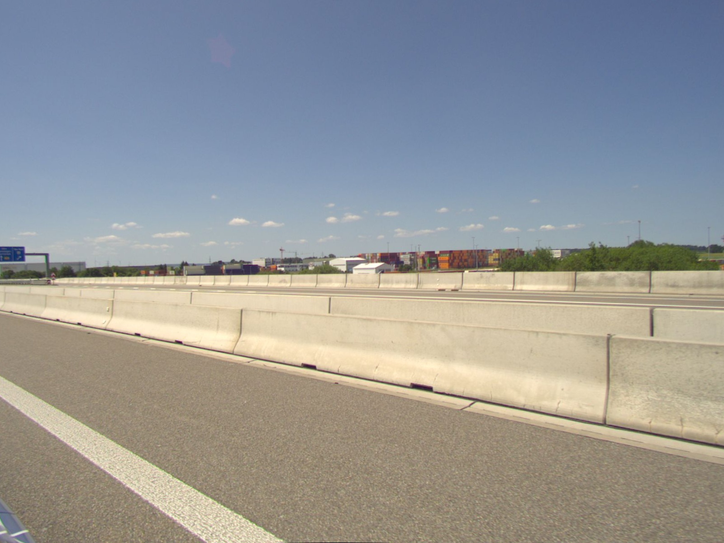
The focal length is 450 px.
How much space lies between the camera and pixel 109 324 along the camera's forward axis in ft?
38.8

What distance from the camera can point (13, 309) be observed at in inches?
716

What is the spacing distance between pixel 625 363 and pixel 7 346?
37.5 feet

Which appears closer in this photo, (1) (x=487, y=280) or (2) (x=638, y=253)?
(1) (x=487, y=280)

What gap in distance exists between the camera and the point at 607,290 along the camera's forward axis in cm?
2435

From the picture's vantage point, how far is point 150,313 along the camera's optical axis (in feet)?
34.4

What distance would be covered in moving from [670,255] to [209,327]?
73.4 meters

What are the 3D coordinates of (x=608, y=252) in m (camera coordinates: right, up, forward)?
(40.12, 3.08, 75.74)

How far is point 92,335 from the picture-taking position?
1126cm

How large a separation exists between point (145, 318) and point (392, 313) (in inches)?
237

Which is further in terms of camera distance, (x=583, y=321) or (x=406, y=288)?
(x=406, y=288)

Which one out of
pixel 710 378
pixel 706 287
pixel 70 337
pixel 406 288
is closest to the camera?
pixel 710 378

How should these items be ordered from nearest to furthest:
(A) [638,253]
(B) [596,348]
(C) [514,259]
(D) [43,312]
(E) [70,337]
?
1. (B) [596,348]
2. (E) [70,337]
3. (D) [43,312]
4. (A) [638,253]
5. (C) [514,259]

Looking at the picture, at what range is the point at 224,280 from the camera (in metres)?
49.6

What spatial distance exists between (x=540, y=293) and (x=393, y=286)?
11000 millimetres

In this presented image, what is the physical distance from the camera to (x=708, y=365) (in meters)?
3.96

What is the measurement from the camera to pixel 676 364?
4.13m

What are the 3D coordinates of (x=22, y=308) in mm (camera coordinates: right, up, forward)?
(-13657, -1457, 17508)

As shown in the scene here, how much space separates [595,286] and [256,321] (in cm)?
2217

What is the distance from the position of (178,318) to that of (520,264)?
71.3m

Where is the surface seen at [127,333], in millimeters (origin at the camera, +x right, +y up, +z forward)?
(-5836, -1494, 10955)

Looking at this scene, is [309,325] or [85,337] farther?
[85,337]

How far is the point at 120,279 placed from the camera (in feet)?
240
